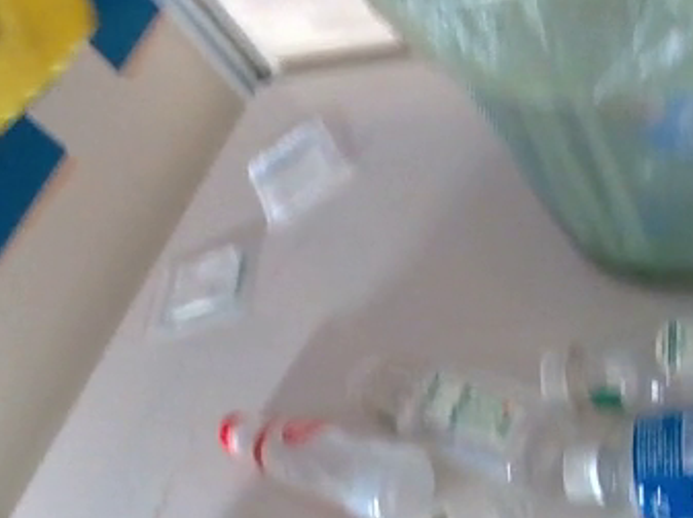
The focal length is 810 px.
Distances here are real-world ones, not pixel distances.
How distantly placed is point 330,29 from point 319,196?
229mm

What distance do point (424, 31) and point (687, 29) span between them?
0.373 ft

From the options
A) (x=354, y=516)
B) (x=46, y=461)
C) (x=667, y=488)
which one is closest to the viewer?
(x=667, y=488)

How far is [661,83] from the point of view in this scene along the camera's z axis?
35.5 cm

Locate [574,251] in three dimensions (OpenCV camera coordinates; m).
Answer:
(0.166, -0.004, 0.593)

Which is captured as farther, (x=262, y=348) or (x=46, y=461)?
(x=46, y=461)

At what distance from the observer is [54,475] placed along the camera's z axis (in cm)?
77.3

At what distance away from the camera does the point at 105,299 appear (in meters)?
0.91

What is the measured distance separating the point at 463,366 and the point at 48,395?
1.637 feet

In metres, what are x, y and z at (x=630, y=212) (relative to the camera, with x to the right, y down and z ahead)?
(0.163, -0.026, 0.469)

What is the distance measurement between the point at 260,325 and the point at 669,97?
44.7 cm

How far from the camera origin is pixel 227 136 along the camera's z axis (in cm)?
102.9

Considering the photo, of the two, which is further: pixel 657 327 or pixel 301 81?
pixel 301 81

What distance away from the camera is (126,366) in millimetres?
810

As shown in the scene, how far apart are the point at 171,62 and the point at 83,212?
0.697 feet

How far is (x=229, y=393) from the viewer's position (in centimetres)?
70.5

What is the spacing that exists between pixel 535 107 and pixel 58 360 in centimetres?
64.4

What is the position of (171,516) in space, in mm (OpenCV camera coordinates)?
(-146, 215, 655)

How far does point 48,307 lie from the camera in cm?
85.9

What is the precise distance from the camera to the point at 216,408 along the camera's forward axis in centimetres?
70.3

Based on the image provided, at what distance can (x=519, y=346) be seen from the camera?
0.57 metres

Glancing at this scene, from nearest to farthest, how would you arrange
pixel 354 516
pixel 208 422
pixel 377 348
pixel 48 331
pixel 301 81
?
pixel 354 516 → pixel 377 348 → pixel 208 422 → pixel 48 331 → pixel 301 81

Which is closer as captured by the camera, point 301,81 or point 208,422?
point 208,422
